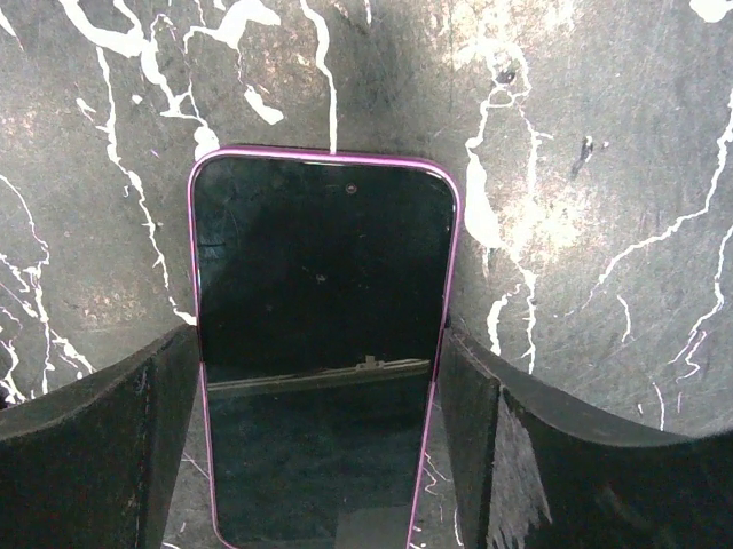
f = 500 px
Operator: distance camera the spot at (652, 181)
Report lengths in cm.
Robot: Roughly 13.5 cm from the viewpoint.
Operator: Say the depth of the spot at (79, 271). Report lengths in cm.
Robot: Somewhere near 14.6 cm.
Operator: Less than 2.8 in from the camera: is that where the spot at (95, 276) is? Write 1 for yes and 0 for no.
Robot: 0
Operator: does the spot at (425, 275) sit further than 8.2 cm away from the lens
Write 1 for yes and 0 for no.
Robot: 1
